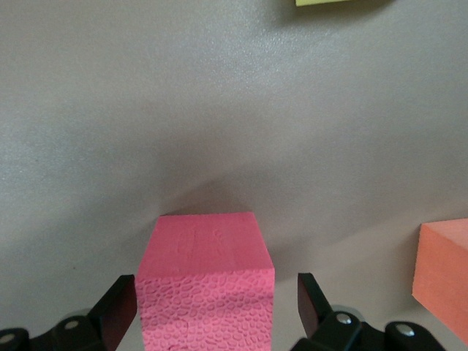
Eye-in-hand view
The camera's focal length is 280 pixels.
A lid slides in horizontally and hides the red block at (x=207, y=288) only after hiding the orange block at (x=444, y=275). From which side of the image does it enter: right or left?
Answer:
right
Which way, right or left in the camera view, would the red block at (x=207, y=288) need to slide to close the horizontal gap with the orange block at (x=444, y=275)?
Answer:
right
